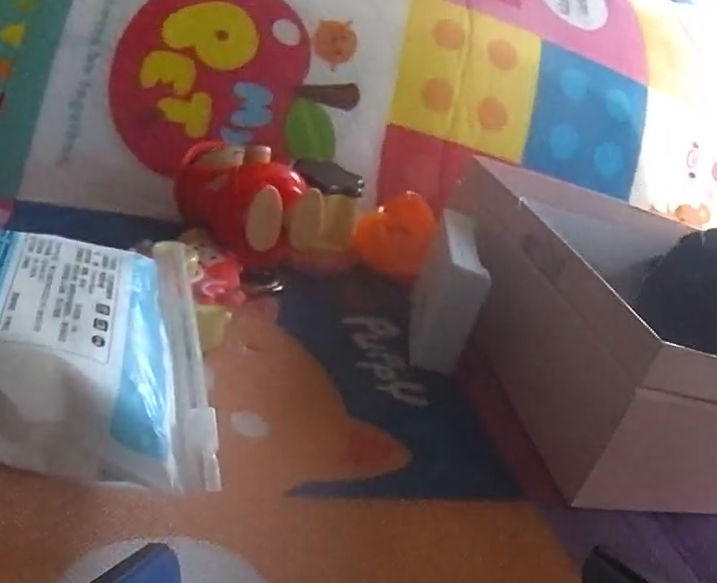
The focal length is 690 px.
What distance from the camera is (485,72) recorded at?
1.449 feet

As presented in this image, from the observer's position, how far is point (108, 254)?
0.659 feet

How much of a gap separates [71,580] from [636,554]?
17.9 cm

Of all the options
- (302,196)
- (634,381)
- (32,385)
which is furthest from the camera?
(302,196)

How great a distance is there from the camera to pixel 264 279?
1.020 feet

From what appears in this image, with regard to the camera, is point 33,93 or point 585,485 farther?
point 33,93

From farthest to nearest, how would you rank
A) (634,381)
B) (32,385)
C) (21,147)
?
1. (21,147)
2. (634,381)
3. (32,385)

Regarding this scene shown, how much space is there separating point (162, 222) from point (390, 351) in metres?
0.14

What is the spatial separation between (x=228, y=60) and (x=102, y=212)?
11.7 centimetres

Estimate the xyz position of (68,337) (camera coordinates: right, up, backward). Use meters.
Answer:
(-0.074, -0.010, -0.166)

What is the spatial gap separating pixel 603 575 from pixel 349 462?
0.365 ft

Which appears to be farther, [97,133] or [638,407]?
[97,133]

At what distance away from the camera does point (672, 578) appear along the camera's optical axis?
204mm

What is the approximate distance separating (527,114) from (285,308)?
247 millimetres

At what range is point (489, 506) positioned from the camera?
21.8cm

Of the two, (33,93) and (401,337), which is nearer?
(401,337)

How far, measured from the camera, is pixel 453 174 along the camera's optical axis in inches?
17.21

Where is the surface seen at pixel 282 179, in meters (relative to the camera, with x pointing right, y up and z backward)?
(-0.032, 0.048, -0.293)

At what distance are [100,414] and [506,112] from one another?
0.36 m

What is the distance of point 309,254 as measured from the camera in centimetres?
33.4

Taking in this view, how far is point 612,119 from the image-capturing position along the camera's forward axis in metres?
0.48

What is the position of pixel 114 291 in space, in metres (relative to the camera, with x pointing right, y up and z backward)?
(-0.069, 0.001, -0.188)

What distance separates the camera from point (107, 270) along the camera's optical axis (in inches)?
7.63
